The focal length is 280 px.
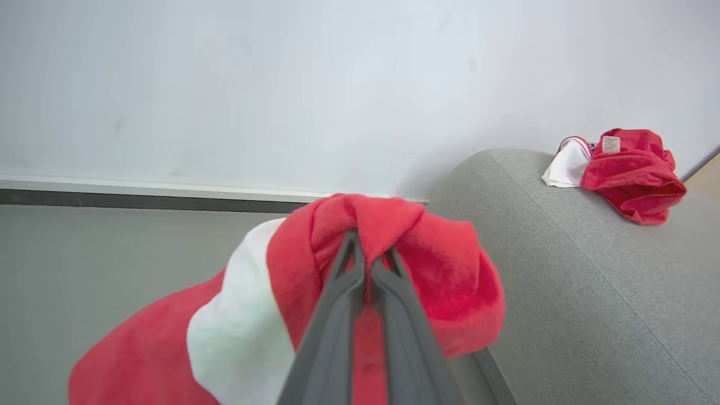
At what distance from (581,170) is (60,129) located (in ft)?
3.003

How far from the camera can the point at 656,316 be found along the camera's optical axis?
31.9cm

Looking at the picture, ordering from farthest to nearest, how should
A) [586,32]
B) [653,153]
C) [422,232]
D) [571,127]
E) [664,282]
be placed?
[571,127] > [586,32] > [653,153] > [664,282] > [422,232]

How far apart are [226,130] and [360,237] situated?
0.530 meters

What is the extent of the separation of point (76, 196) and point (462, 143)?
2.854ft

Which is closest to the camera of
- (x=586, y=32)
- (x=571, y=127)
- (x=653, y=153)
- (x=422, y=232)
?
(x=422, y=232)

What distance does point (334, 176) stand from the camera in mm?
678

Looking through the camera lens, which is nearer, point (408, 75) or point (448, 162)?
point (408, 75)

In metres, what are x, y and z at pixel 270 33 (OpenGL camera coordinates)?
(-0.142, 0.292, -0.437)

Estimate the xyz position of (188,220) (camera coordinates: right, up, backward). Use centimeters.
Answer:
(-38.2, -1.5, -61.2)

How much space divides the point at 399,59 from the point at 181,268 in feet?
1.904

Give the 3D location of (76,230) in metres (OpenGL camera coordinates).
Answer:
(-0.552, -0.033, -0.514)

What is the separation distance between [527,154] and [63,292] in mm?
877

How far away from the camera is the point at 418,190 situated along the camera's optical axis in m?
0.799

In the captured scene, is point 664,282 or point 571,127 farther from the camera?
point 571,127

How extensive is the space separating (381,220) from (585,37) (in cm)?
78.8

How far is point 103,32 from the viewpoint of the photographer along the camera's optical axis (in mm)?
376

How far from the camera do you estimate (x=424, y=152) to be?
0.700 meters

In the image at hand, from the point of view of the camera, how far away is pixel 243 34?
428 mm

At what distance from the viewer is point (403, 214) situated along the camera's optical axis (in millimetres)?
106

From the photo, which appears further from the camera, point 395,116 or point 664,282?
point 395,116

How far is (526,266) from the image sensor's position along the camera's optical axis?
0.430 m

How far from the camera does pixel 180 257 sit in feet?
1.791
